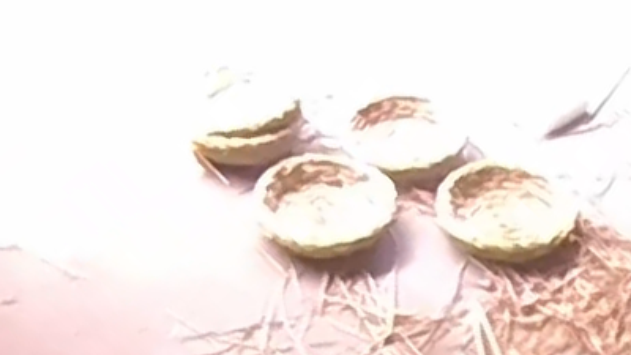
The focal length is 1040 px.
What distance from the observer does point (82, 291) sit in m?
1.365

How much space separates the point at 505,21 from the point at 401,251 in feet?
2.166

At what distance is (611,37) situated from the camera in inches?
74.29

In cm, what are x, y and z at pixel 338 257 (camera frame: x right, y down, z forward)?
(3.0, 10.6, 136.4)

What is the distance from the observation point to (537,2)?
6.548 ft

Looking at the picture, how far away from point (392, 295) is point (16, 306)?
1.578 ft

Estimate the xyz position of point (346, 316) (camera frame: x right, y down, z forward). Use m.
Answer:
(0.039, 0.176, 1.310)

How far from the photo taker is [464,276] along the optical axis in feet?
4.420

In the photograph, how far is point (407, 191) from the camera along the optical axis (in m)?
1.477

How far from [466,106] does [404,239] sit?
0.305 m

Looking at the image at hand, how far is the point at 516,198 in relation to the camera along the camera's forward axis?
1.444m

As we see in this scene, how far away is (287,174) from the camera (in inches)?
56.99

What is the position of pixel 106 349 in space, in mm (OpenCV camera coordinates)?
(-255, 210, 1264)

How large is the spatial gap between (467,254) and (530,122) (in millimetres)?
361

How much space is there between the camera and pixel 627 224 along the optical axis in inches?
57.03

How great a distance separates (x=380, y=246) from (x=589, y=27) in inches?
30.34

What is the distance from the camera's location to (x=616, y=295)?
131.6 centimetres
